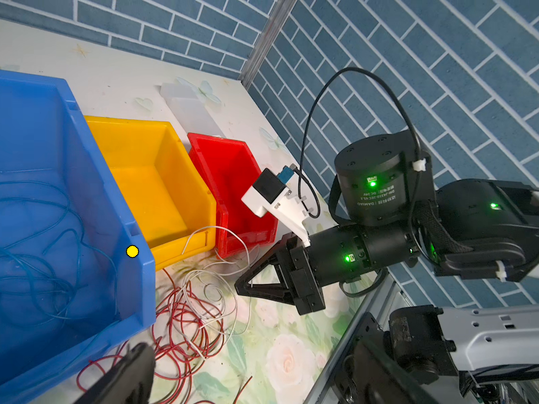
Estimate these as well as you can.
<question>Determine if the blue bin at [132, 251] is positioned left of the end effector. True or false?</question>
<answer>True</answer>
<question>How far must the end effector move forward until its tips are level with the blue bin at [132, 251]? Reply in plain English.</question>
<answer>90 millimeters.</answer>
